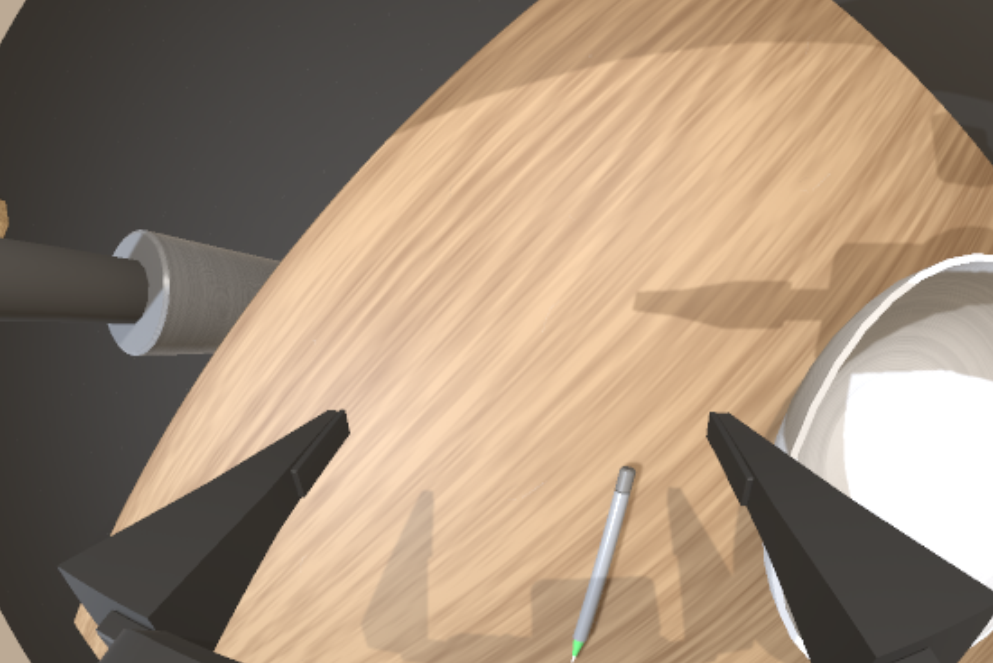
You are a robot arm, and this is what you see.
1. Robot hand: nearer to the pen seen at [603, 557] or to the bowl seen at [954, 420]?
pen
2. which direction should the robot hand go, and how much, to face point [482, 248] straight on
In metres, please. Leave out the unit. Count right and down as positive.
-0.030, -0.022
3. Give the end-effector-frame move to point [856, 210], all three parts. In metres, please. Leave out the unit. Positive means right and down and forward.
+0.174, -0.047, +0.128
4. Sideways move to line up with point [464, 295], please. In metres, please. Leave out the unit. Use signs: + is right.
-0.040
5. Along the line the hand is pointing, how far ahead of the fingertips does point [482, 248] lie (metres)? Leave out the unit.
0.138
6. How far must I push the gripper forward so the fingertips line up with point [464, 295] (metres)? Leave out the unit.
0.131
